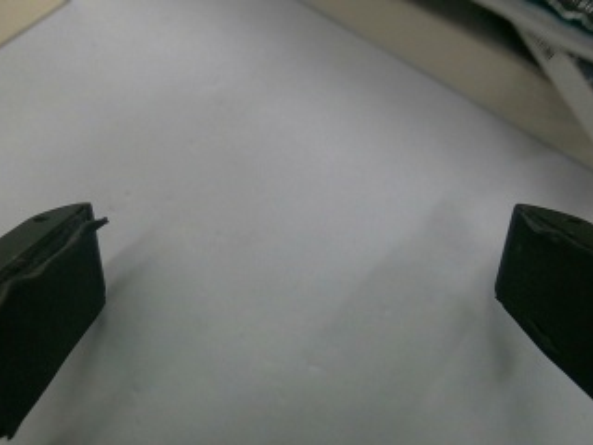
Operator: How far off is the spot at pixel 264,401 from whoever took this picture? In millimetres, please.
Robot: About 93 mm
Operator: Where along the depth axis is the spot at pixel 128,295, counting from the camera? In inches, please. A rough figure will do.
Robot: About 4 in
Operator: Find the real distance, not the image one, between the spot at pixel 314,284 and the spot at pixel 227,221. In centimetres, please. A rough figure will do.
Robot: About 3 cm
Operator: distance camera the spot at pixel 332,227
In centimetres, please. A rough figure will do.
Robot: About 11 cm
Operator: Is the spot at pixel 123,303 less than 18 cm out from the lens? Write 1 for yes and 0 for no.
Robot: 1
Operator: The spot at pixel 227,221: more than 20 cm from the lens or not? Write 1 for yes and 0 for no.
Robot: 0
